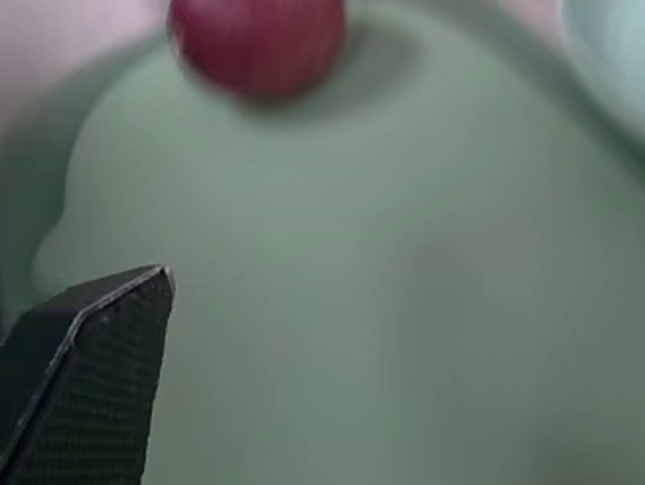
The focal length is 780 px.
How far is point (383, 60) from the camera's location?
295 millimetres

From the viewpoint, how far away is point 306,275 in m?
0.238

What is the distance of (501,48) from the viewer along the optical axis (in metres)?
0.284

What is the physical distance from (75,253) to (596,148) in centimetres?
17.3

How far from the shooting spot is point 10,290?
25.9 centimetres

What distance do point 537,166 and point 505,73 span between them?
0.156 ft

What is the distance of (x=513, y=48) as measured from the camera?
283mm

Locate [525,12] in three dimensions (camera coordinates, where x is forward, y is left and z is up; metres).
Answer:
(0.296, -0.079, 0.089)

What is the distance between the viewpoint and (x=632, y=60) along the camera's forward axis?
10.25 inches

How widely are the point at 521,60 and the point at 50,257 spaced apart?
0.584 feet

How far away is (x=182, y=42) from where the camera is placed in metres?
0.267

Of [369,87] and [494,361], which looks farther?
[369,87]

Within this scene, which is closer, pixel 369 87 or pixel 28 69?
pixel 369 87

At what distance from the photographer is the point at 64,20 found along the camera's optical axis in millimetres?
364

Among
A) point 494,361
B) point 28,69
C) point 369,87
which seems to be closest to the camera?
point 494,361

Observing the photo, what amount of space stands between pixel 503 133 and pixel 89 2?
0.217 m

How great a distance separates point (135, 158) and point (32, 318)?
0.712ft

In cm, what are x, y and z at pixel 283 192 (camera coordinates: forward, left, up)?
(26.2, 1.3, 1.7)

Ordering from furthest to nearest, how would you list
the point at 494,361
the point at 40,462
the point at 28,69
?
the point at 28,69
the point at 494,361
the point at 40,462

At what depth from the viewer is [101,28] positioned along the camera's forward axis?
13.98 inches

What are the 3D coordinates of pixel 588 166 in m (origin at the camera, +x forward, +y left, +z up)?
(0.239, -0.083, 0.024)
